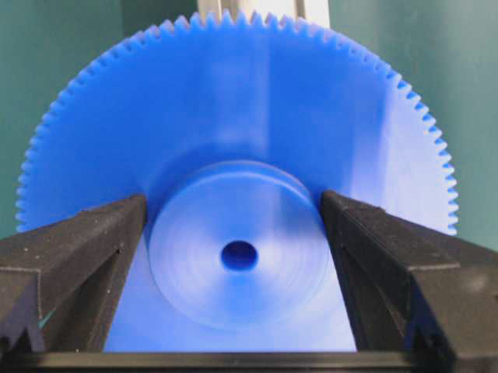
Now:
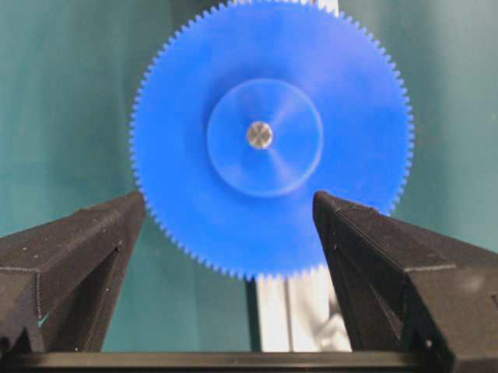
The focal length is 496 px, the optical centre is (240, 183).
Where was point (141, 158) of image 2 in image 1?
hidden
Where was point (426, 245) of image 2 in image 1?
on the gripper
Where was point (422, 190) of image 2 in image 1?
hidden
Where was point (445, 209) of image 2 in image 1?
hidden
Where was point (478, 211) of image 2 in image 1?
out of view
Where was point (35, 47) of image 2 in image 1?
out of view
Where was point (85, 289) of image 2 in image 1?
on the gripper
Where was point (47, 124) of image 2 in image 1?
out of view
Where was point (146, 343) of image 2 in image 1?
out of view
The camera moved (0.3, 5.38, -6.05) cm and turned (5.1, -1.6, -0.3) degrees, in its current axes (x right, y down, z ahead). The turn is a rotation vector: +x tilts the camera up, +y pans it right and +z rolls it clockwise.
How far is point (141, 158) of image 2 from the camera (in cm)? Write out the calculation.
In image 1: hidden, so can't triangulate
Estimated depth ≈ 28.4 cm
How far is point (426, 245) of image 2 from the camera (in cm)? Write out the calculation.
In image 1: it moves with the camera, so can't triangulate
Estimated depth ≈ 10.5 cm
